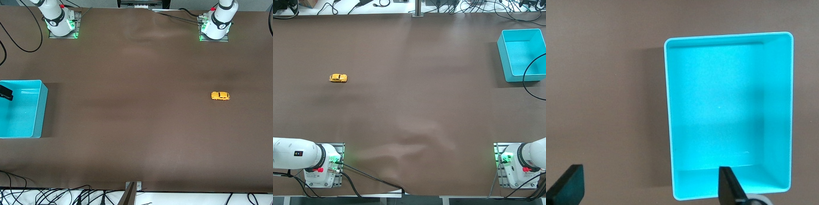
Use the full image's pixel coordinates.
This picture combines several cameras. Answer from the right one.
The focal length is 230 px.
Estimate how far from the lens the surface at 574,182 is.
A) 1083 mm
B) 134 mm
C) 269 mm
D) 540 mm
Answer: B)
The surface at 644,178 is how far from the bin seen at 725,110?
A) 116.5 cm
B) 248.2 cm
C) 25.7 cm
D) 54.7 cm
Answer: C)
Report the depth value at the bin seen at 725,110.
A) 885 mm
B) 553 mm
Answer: B)
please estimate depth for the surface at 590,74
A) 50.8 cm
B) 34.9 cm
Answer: A)
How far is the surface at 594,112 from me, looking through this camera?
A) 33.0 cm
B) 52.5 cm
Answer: B)
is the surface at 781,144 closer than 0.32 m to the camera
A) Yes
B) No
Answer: B)
